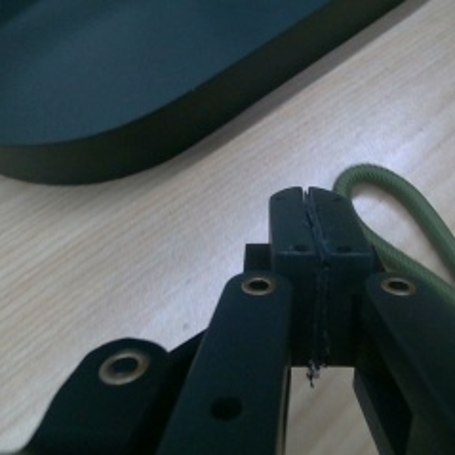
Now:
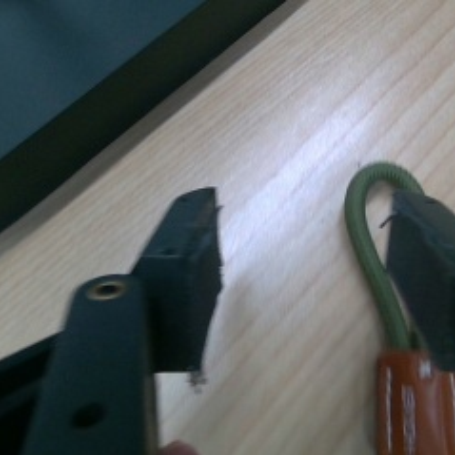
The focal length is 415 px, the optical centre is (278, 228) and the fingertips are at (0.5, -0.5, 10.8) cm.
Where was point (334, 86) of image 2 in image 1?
[437, 88]
